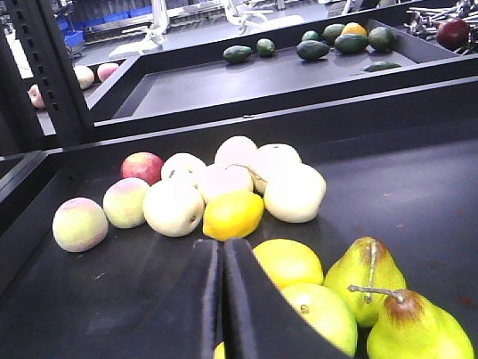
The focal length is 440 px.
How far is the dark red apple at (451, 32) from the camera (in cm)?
103.6
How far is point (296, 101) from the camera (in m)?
0.89
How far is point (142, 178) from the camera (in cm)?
72.9
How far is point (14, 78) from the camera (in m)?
0.89
